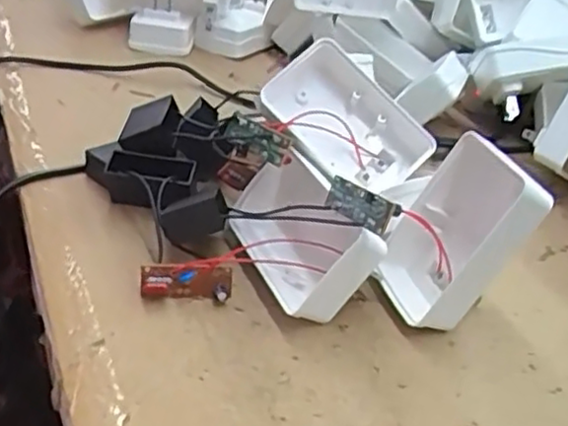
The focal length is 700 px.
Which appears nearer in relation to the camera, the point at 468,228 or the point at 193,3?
the point at 468,228

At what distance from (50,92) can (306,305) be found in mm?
321

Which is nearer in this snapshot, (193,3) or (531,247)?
(531,247)

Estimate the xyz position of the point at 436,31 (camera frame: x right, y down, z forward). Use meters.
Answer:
(0.135, -0.162, 0.617)

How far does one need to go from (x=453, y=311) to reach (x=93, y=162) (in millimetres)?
231

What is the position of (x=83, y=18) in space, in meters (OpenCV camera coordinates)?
(-0.191, -0.185, 0.664)

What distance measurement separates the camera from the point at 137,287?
35.2 cm

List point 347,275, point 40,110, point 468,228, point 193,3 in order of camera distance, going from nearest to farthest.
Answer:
point 347,275, point 468,228, point 40,110, point 193,3

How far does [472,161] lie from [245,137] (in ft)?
0.391

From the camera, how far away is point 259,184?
394 millimetres

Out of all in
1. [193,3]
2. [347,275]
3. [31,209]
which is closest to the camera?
[347,275]

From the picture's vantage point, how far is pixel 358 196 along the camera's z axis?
1.061 feet

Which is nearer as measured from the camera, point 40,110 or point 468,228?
point 468,228

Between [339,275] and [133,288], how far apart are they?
10.6 cm

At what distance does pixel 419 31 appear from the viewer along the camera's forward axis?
24.51 inches

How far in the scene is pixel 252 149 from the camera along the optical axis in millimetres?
369

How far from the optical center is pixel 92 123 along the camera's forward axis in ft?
1.739

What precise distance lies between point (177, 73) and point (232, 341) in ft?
1.005

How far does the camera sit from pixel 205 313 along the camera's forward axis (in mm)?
342

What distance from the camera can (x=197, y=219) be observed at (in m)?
0.357

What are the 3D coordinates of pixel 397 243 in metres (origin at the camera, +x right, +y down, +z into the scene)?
(0.062, 0.016, 0.375)

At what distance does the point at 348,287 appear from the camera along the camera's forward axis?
329 mm

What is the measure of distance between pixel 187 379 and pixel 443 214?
0.155 metres
